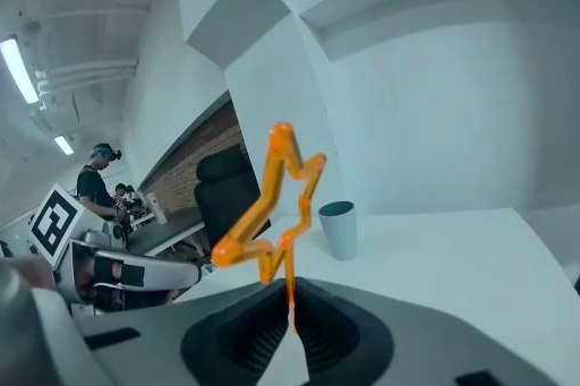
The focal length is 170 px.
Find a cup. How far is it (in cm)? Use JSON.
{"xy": [340, 228], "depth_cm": 32.5}
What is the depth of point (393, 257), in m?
0.315
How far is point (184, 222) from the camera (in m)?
1.226
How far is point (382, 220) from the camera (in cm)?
46.8
